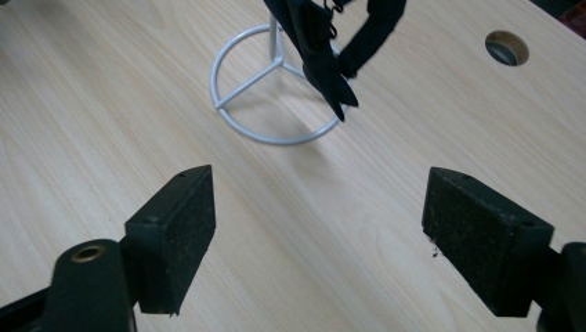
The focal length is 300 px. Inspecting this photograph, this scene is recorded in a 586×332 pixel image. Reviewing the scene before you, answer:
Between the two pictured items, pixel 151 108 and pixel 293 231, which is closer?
pixel 293 231

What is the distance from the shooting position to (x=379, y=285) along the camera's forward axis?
0.238 m

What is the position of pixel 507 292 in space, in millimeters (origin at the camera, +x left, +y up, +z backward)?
(-49, -29, -68)

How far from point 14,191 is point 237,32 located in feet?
0.796

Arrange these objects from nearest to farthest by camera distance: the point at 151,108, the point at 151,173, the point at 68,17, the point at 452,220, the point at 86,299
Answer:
the point at 86,299, the point at 452,220, the point at 151,173, the point at 151,108, the point at 68,17

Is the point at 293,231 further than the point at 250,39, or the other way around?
the point at 250,39

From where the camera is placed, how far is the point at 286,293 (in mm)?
231

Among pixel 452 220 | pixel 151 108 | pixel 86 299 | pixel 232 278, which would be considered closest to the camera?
pixel 86 299

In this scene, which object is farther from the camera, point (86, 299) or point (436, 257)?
point (436, 257)

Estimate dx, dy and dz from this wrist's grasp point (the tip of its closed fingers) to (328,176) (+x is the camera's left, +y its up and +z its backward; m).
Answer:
(-0.023, -0.003, -0.154)

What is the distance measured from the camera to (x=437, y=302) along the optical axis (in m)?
0.237

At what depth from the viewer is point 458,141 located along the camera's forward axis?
288mm

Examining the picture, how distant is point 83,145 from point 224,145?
122 millimetres

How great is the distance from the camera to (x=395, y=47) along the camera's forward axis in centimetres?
32.1

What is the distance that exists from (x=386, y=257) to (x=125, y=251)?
22.0 cm

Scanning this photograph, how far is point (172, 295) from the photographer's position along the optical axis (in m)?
0.068

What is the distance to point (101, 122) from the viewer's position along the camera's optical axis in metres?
0.269

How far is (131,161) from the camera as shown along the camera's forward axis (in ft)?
0.848

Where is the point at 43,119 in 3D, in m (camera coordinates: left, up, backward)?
(0.222, 0.041, -0.266)

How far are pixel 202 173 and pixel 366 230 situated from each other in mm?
193

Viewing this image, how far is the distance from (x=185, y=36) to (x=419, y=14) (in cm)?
25.9

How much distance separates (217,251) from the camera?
238 mm

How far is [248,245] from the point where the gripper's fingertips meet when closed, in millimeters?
148

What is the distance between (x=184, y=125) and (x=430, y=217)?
0.234 m

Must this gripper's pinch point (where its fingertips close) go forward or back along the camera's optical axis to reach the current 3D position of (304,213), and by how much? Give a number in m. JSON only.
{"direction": "forward", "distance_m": 0.141}

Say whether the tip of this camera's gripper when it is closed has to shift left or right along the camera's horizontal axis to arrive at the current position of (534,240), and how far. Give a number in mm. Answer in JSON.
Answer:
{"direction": "right", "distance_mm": 43}

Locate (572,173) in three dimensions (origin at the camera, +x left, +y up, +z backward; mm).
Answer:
(-268, -8, -285)
